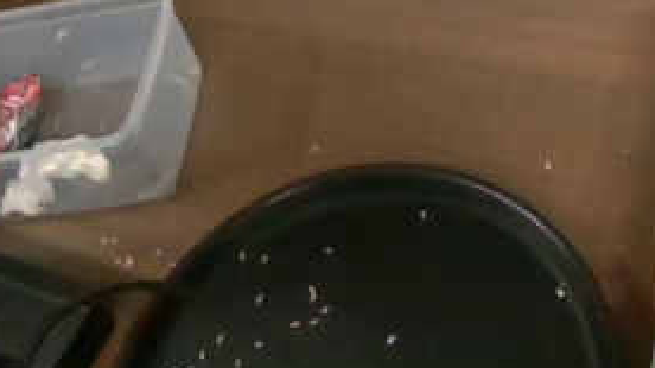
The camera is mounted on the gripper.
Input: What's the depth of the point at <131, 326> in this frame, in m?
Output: 0.64 metres.
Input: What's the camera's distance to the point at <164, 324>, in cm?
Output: 62 centimetres.
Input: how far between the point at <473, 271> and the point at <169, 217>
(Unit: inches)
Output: 11 inches.
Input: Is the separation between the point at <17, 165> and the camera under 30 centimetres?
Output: Nope.
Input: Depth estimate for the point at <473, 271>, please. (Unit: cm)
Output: 57 centimetres.
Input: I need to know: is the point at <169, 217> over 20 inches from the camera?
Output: Yep.
